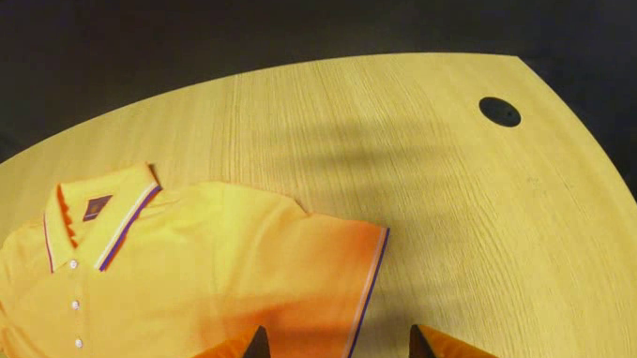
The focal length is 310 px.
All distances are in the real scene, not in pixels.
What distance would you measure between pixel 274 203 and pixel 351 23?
247 millimetres

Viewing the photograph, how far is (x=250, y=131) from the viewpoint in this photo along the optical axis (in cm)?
28.9

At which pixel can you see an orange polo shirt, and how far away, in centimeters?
[171,282], 19.4 centimeters

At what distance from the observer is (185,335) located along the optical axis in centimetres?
16.9

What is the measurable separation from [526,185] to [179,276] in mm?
304

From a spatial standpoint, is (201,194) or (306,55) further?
(306,55)

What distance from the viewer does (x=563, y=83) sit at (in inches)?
14.56

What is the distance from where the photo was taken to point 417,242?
206 mm

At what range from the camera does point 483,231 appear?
0.205 metres

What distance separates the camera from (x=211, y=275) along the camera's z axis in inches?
7.78

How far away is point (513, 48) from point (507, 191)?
295 millimetres

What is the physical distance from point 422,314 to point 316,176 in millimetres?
147

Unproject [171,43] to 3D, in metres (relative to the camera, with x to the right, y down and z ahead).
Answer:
(-0.169, -0.181, 0.283)

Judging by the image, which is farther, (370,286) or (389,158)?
(389,158)

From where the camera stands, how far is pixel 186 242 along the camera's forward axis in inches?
8.39

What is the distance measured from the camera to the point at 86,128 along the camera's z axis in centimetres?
33.8

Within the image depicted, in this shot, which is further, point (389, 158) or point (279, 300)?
point (389, 158)

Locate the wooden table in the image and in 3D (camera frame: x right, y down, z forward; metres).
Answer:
[480,254], at (0.121, 0.062, 0.194)

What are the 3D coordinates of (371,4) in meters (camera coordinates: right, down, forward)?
(0.055, -0.223, 0.278)
